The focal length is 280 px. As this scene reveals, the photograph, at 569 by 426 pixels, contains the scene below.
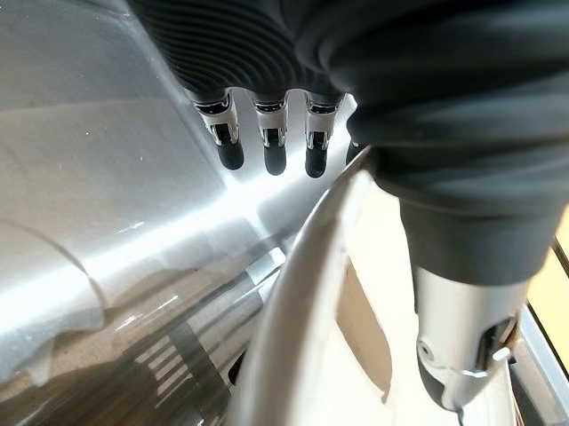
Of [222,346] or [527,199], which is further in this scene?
[222,346]

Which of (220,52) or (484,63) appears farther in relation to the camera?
(220,52)

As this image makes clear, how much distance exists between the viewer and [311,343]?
0.200 feet

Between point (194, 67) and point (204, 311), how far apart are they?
0.115 meters

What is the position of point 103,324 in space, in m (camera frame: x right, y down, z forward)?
(-0.081, 0.042, 0.122)

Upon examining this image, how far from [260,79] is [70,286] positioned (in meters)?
0.114

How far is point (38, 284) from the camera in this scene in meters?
0.111

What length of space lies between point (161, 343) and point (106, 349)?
0.022 metres

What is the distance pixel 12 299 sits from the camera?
10.5 cm

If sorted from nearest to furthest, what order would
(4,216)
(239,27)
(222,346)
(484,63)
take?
1. (484,63)
2. (239,27)
3. (4,216)
4. (222,346)

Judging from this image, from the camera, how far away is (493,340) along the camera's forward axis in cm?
8.1

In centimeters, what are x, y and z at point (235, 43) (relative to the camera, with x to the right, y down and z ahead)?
(-1.6, -5.3, 7.9)

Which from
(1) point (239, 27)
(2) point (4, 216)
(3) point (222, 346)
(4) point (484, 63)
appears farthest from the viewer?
(3) point (222, 346)

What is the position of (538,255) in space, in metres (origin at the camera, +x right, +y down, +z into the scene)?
(0.059, 0.006, 0.066)

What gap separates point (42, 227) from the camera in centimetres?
11.6

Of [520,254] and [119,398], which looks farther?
[119,398]

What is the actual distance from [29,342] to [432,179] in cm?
15.0

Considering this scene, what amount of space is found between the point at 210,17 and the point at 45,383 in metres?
0.141

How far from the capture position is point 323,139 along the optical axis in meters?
0.150

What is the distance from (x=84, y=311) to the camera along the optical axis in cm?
11.9

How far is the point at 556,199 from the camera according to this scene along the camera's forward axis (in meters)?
0.062

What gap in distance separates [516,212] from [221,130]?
11.8 centimetres

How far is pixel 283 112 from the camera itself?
0.142m
